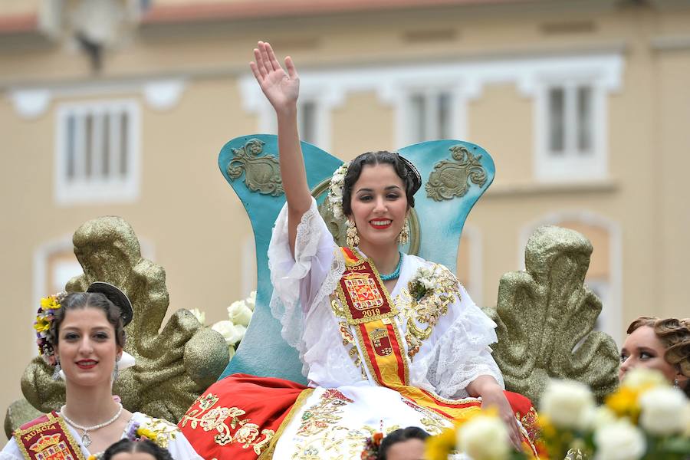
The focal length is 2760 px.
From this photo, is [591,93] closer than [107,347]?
No

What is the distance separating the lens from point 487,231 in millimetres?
45625

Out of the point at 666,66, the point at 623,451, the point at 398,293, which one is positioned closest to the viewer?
the point at 623,451

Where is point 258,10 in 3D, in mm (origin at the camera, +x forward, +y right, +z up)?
(47625, -1487, 3787)

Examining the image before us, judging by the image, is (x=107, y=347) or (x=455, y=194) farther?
(x=455, y=194)

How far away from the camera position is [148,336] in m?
12.5

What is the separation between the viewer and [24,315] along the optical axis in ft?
156

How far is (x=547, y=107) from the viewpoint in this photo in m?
46.4

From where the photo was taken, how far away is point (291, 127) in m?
10.3

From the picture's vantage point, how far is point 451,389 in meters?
10.7

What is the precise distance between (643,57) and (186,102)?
8274mm

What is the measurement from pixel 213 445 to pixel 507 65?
3649 centimetres

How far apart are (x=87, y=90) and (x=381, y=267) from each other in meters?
38.8

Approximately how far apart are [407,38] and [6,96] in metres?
7.94

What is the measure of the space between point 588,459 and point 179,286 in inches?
1426

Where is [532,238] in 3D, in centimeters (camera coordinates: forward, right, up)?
(1298, 88, -4)

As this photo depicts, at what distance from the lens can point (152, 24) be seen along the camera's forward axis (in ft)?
160

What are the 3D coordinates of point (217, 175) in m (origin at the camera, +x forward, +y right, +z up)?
(47.41, -2.19, 0.94)

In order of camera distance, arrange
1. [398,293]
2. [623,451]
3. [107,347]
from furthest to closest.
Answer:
[398,293]
[107,347]
[623,451]

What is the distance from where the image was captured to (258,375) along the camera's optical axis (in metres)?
11.8

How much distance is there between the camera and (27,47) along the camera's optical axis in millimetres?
49906

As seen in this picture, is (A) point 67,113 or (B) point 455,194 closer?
(B) point 455,194

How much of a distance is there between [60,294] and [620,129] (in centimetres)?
3657
